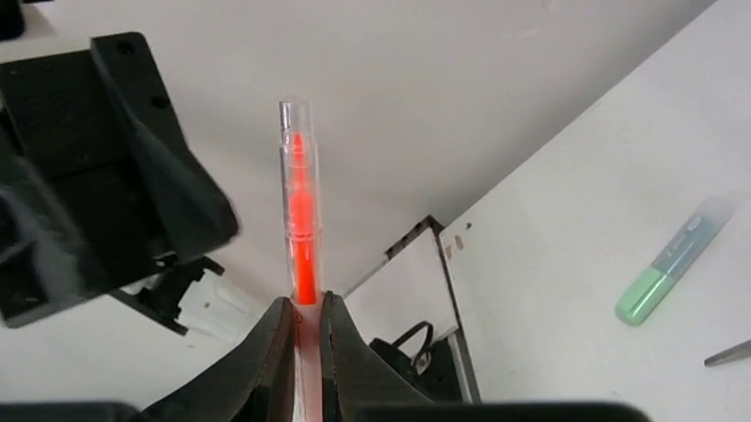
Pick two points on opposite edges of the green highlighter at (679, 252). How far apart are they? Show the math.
True size ≈ 11.9 cm
Endpoints: (622, 319), (726, 200)
Size in pixels = √((726 − 622)² + (319 − 200)²) = 158 px
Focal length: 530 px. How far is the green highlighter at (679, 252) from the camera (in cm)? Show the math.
Depth = focal length × true size / size in pixels = 530 × 11.9 / 158 = 39.9 cm
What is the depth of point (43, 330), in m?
0.920
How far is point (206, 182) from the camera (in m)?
0.172
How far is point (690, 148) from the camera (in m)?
0.463
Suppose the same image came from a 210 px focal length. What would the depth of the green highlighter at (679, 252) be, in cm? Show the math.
Depth = focal length × true size / size in pixels = 210 × 11.9 / 158 = 15.8 cm
